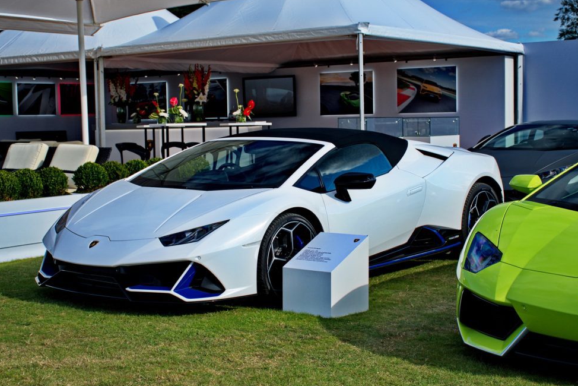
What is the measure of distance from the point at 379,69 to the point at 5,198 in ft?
44.6

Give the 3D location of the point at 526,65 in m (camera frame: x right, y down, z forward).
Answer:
(5.94, -3.19, 17.59)

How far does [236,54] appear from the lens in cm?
1904

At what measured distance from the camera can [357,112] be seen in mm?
20360

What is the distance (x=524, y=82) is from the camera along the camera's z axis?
17.8m

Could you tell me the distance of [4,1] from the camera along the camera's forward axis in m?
11.6

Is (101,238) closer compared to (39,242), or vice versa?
(101,238)

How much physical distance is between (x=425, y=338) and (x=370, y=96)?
53.1ft

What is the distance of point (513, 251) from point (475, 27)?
1448 centimetres

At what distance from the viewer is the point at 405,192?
606 centimetres

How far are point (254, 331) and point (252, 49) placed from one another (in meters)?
15.2

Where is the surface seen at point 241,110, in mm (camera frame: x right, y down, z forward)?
(-973, -1687, 14333)

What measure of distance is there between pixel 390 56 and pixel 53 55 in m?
8.87

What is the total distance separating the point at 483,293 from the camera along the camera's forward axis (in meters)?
3.65

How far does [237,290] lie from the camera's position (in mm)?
4855

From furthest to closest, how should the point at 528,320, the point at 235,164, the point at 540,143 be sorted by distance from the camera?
the point at 540,143 > the point at 235,164 > the point at 528,320

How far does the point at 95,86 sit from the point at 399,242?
9.82 meters

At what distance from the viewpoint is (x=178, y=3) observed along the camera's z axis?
39.9ft

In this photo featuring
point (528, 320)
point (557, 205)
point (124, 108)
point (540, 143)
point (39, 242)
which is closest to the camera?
point (528, 320)

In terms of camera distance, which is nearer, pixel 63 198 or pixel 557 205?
pixel 557 205

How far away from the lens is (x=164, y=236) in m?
4.84

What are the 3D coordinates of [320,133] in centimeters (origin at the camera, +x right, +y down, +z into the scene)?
(28, -52, 624)

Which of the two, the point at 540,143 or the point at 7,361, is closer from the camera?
the point at 7,361
